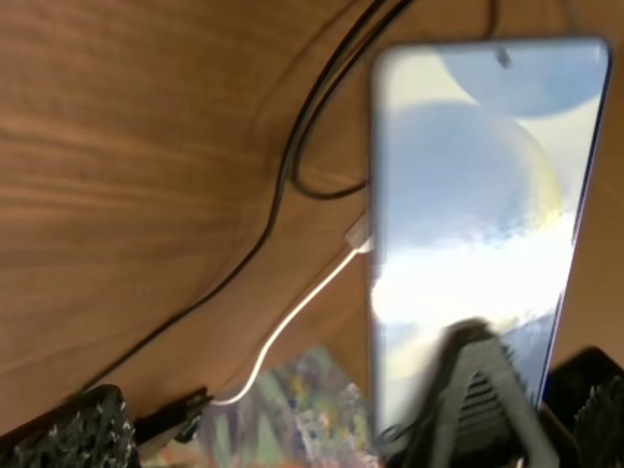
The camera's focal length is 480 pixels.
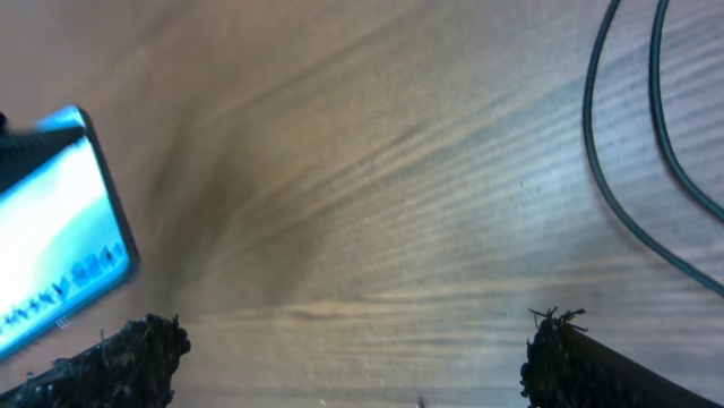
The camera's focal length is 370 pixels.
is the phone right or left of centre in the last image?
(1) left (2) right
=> 1
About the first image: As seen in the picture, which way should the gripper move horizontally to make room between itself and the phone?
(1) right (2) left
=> 2
